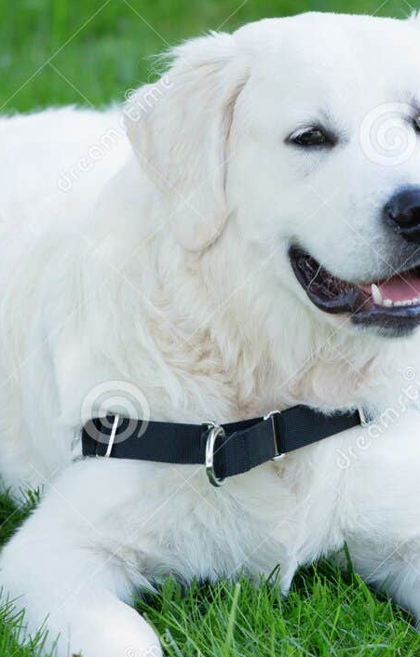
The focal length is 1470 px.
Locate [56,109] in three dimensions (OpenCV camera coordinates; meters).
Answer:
(-0.50, -0.71, 4.79)

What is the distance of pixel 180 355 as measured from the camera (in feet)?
10.6

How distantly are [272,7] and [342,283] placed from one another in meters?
4.21

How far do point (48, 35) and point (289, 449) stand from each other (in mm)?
4040

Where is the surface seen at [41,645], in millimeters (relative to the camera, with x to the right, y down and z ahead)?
(-339, 638, 2990)

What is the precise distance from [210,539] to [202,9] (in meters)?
4.21

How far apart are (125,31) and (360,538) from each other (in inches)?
161

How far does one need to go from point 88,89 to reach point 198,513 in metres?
3.23

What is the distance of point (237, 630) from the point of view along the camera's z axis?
124 inches

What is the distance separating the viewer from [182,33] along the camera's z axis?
22.4ft

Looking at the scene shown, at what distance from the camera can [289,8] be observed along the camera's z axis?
703 centimetres

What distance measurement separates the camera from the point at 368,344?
3.24 m

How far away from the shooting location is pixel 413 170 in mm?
2974

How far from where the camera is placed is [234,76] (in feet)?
10.6

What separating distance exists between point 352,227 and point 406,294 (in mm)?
229

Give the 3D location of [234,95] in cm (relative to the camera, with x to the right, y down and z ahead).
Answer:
(5, -51, 324)

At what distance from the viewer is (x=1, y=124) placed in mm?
4599

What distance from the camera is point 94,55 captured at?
21.3 ft
